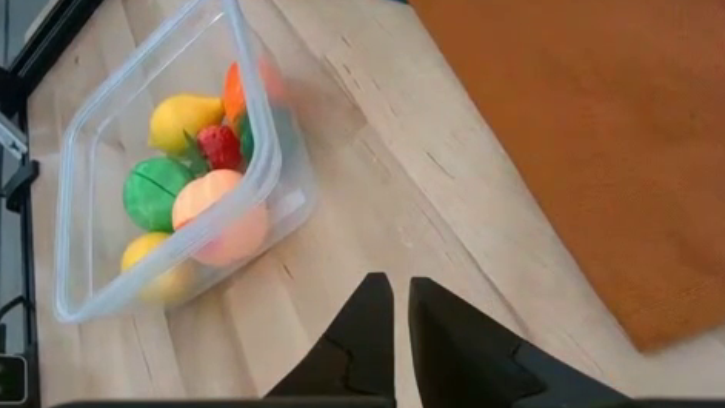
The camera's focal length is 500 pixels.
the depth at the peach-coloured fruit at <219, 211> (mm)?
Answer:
Around 236 millimetres.
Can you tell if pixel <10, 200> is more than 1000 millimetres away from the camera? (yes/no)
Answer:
No
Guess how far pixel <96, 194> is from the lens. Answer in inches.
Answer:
About 13.7 inches from the camera.
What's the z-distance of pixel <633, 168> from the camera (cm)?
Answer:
19.7 centimetres from the camera.
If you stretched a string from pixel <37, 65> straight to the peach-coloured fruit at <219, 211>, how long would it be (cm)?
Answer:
Straight line: 54.9 centimetres.
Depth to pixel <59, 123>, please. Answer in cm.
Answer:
About 54.5 centimetres from the camera.
